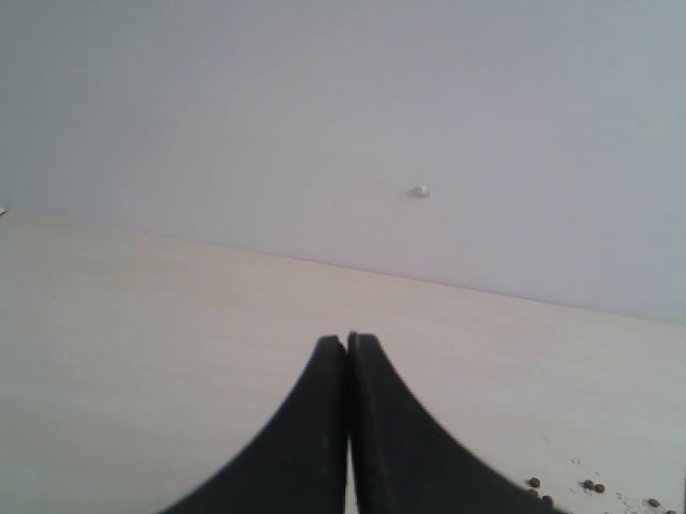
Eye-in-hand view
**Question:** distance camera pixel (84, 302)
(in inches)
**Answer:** I'd estimate 21.7 inches.

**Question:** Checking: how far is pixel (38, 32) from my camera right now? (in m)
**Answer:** Pixel (38, 32) sits about 0.627 meters away.

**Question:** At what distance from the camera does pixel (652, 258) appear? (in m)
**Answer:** Roughly 0.763 meters.

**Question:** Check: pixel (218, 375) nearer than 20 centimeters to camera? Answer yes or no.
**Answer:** no

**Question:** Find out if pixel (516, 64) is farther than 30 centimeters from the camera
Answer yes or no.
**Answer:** yes

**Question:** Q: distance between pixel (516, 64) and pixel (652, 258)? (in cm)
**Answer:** The distance is about 35.3 centimeters.

